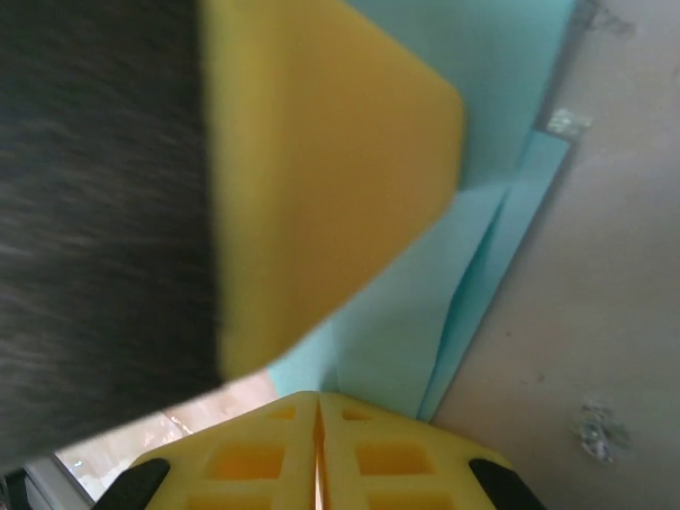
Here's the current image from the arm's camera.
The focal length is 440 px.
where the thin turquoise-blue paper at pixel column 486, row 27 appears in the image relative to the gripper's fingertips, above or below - above
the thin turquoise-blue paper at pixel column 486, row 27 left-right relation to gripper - right
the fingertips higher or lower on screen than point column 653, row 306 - lower
